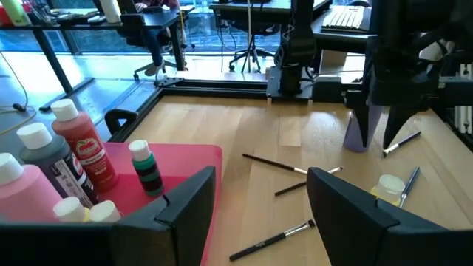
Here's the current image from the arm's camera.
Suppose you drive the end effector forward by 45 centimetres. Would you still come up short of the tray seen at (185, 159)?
nope
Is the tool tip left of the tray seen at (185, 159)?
nope
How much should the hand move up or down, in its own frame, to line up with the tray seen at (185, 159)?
down 12.7 centimetres
